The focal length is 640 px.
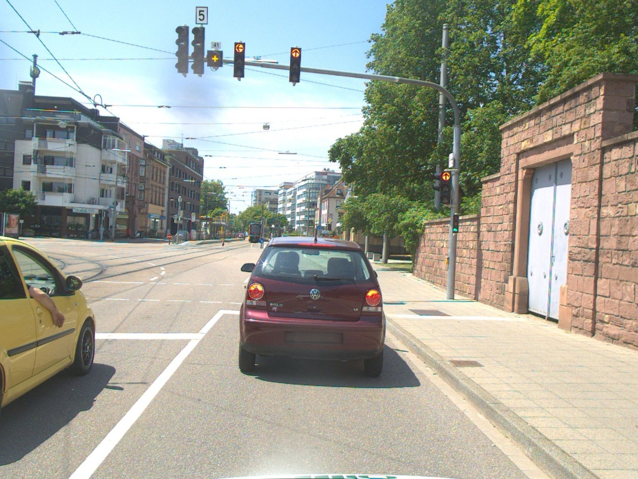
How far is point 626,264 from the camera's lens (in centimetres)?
918

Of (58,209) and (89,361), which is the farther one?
(58,209)

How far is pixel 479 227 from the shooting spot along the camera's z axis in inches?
652

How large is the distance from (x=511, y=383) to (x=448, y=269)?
13485 mm

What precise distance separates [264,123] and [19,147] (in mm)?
40228

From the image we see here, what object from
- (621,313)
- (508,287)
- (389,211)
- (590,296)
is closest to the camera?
(621,313)

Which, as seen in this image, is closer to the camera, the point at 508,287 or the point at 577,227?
the point at 577,227

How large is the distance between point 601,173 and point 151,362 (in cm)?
711

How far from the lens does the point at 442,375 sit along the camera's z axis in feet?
24.1

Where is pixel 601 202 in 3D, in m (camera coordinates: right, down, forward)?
(4.32, -0.54, 9.89)

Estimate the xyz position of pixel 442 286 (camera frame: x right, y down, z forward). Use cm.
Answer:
(390, 141, 2033)

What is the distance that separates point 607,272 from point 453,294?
6.88 meters

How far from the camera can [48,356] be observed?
18.1ft

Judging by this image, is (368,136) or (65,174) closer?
(368,136)

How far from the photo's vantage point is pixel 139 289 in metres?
16.3

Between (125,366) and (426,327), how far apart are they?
5.22m

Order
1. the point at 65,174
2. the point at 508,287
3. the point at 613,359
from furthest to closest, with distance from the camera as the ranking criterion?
the point at 65,174
the point at 508,287
the point at 613,359

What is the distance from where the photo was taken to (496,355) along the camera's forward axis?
7.98m

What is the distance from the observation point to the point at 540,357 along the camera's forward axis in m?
7.87

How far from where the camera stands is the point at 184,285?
17.8m

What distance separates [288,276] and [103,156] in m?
74.7

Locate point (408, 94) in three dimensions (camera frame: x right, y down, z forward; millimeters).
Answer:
(3568, -5511, 25764)

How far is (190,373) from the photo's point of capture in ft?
22.6
